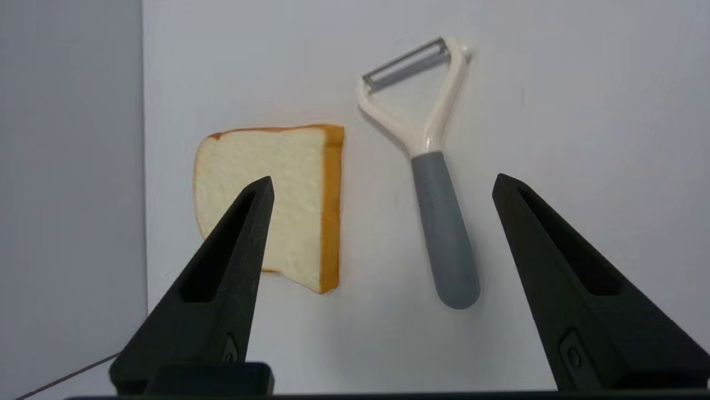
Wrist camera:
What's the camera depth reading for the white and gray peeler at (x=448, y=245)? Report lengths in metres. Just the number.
0.190
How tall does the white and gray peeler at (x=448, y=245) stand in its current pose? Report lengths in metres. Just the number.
0.019
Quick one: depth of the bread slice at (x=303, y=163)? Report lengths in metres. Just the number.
0.231
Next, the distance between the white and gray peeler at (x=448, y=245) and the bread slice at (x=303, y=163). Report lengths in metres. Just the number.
0.105
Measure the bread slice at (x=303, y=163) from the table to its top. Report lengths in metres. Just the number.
0.022
